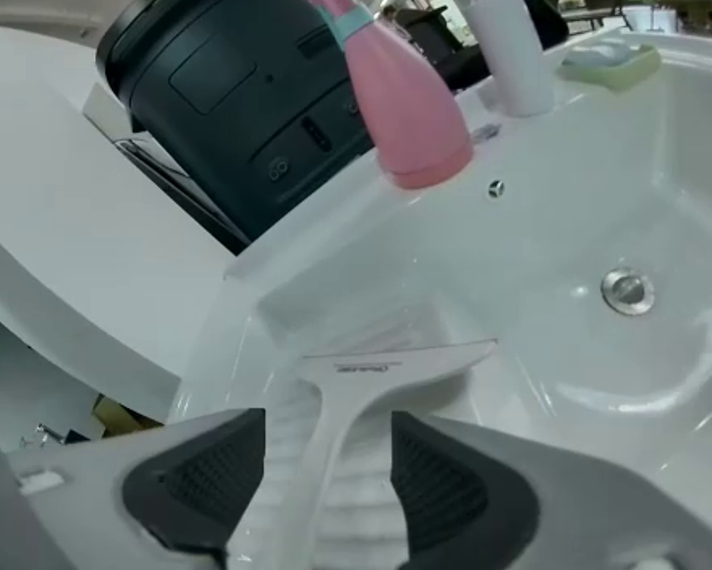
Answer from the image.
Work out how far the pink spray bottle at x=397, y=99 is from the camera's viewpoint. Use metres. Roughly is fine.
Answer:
Approx. 0.17 metres
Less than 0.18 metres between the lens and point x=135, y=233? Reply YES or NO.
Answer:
NO
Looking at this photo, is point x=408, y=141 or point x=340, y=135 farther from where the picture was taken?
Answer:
Point x=340, y=135
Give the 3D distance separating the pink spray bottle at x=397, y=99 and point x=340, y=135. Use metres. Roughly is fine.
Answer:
Approx. 0.39 metres
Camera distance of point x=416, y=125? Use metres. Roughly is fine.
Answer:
Approx. 0.18 metres
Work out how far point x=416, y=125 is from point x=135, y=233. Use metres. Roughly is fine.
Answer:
Approx. 0.33 metres
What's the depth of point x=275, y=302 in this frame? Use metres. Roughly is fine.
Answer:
Approx. 0.23 metres
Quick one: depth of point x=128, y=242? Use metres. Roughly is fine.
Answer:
Approx. 0.22 metres
